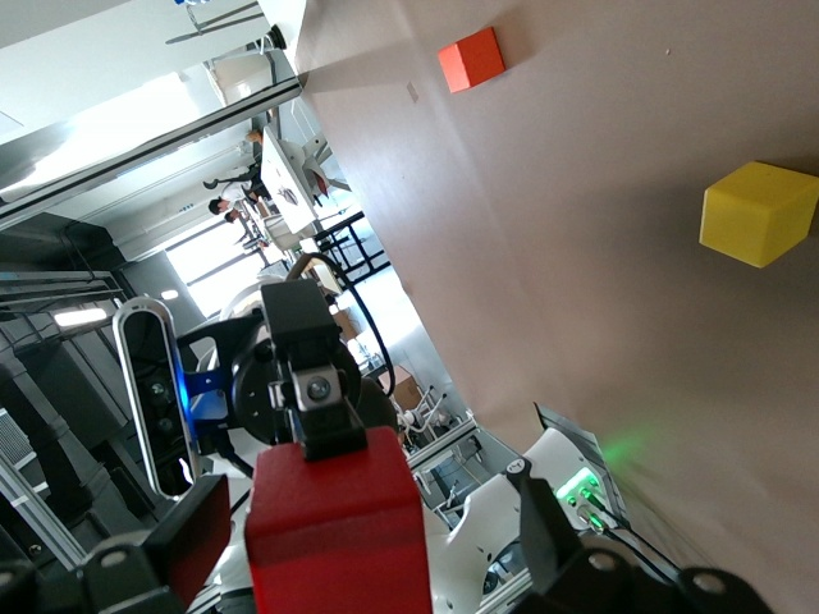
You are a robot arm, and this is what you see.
[request] A robot must reject the incorrect claim about distance to the camera. Which does it reject: the red block at (334,530) is nearer or the yellow cube at (758,210) is nearer?
[reply] the yellow cube is nearer
[request] Where would you grab the yellow cube at (758,210), its left or right side, to pull it in toward the middle of the image?
[reply] left
[request] Which side of the yellow cube at (758,210), right or left in the camera view, faces away from the red block at (334,530)?
[reply] right
[request] Cropping slivers off the image's upper edge, which object is lost sooner, the red block at (334,530) or the yellow cube at (758,210)?
[reply] the yellow cube
[request] Suppose a leash fixed at the camera lets a toy go as far as the yellow cube at (758,210) at most. Could the toy get to the red block at (334,530)?
[reply] yes
